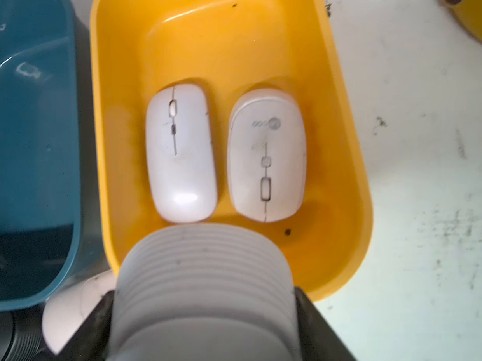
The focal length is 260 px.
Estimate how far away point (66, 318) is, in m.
0.20
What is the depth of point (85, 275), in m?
0.22
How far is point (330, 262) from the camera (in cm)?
15.6
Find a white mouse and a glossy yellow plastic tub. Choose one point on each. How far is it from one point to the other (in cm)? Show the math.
White mouse: at (178, 128), depth ≈ 21.4 cm
Glossy yellow plastic tub: at (209, 14), depth ≈ 24.9 cm
Gap in the image plane ≈ 10.7 cm
Depth gap = 24.9 − 21.4 = 3.5 cm
Straight-line distance = √(gap in the image plane² + depth gap²) = √(10.7² + 3.5²) = 11.3 cm
